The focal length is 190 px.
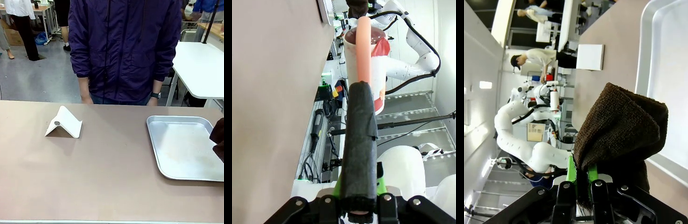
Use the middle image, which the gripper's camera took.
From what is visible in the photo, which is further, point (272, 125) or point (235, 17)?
point (272, 125)

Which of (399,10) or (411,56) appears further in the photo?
(411,56)

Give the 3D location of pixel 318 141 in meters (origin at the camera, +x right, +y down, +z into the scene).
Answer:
(-0.127, 0.145, 0.938)

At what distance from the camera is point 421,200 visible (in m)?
0.096

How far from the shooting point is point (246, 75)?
0.728ft

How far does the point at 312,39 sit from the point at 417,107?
404.3 centimetres

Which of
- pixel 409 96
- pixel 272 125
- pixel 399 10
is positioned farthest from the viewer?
pixel 409 96

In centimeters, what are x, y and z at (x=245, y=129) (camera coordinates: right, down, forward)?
(-11.7, 2.1, 20.8)

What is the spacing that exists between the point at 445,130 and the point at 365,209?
396.4 cm

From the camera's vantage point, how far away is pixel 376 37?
0.512 feet

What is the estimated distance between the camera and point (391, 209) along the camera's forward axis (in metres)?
0.087

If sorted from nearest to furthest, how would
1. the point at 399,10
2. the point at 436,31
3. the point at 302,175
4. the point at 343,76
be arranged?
the point at 302,175 < the point at 399,10 < the point at 343,76 < the point at 436,31

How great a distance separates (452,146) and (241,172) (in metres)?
3.703

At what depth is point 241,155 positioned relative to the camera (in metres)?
0.192

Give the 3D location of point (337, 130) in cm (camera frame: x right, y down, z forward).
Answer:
(-2.9, 7.9, 82.6)

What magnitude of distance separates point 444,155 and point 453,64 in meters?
1.652

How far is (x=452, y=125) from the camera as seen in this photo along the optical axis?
3372mm

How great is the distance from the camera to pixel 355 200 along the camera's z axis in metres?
0.088

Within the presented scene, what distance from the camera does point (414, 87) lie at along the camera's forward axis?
4.459m

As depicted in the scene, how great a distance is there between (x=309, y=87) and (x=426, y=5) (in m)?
3.788

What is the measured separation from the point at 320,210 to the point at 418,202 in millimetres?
54

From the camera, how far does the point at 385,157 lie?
44.2cm
